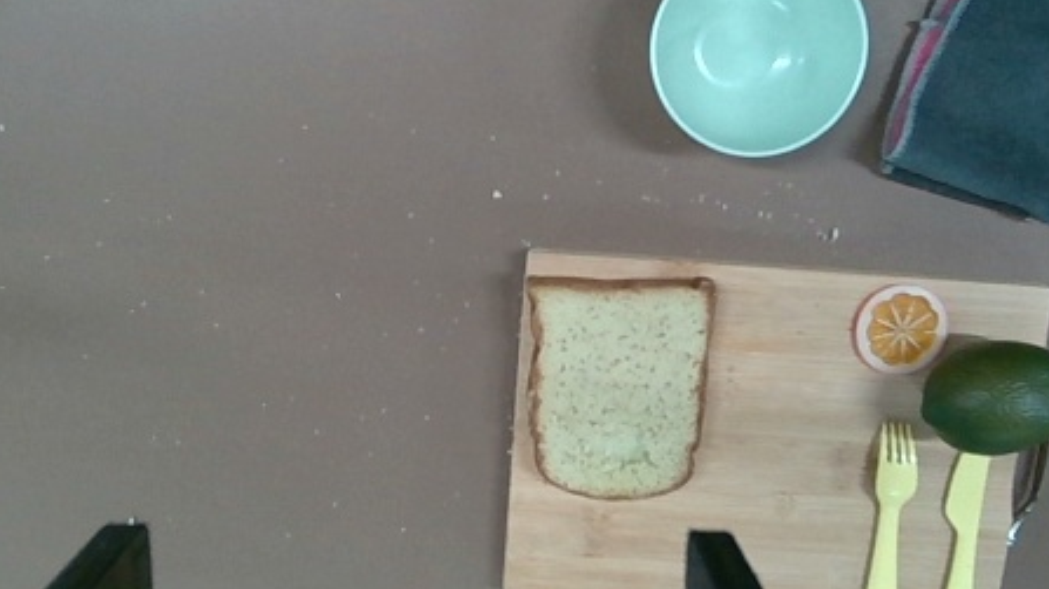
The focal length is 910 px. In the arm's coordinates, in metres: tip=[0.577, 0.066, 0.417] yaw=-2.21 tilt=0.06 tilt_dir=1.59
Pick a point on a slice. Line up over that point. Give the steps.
Slice: pixel (618, 346)
Where the gripper would land: (494, 216)
Error right in the picture: about 0.076 m
Error up in the picture: about -0.076 m
Picture right, in the arm's axes = (cos(yaw), sin(yaw)) = (cos(-2.21), sin(-2.21)) = (-0.597, -0.803)
Picture up, in the arm's axes = (-sin(yaw), cos(yaw)) = (0.803, -0.597)
Move = error right * picture right + error up * picture up = 0.076 * (-0.597, -0.803) + (-0.076) * (0.803, -0.597) = (-0.106, -0.016) m
Goal = tip + move = (0.577, 0.066) + (-0.106, -0.016) = (0.471, 0.050) m
Distance to move = sqrt((-0.106)^2 + (-0.016)^2) = 0.107 m
Lined up before moving (within 0.02 m)? 0.107 >= 0.02, so no
